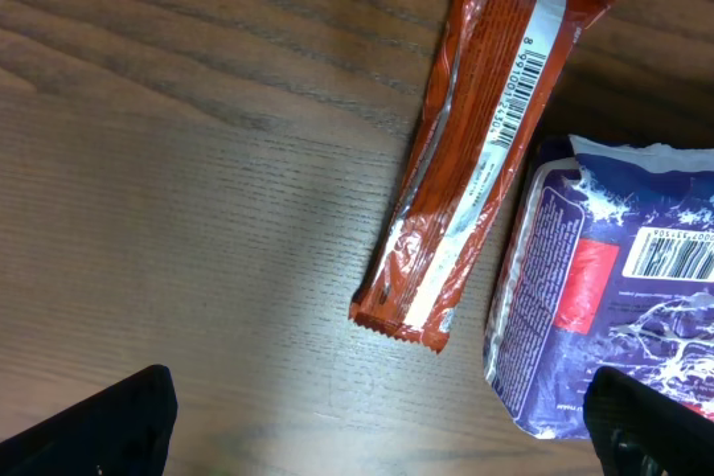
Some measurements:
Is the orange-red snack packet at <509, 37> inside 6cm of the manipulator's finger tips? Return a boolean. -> false
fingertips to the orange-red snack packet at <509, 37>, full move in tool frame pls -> right 4.2cm, up 7.0cm, forward 7.9cm
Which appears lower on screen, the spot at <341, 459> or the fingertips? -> the spot at <341, 459>
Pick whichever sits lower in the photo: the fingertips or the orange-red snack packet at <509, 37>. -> the fingertips
